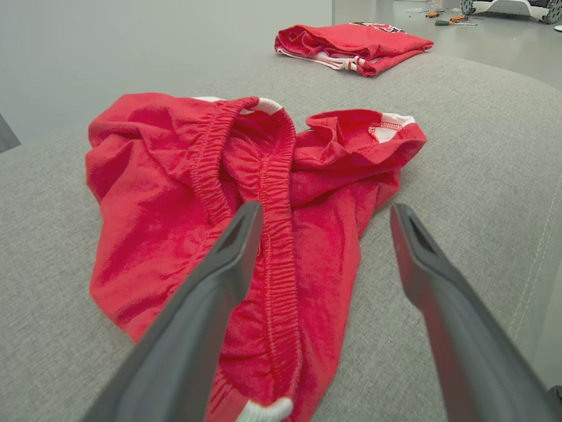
Please verify whether the lens is less than 100 millimeters from the garment at [176, 187]. Reply YES or NO. -> NO
i need the depth for the jersey at [354, 44]
I need it in mm. Just the number. -> 411
What's the distance from my viewpoint to the spot at pixel [297, 393] in mm? Just the number. -> 143
What's the distance from my viewpoint to the spot at pixel [409, 395] in mm? Just the number. -> 147
I'd like the distance from the camera to the spot at pixel [548, 170]. I need it in mm. Just the number. -> 251
Which lies at the greater depth: the spot at pixel [138, 264] or the spot at pixel [512, 230]? -> spot at pixel [512, 230]
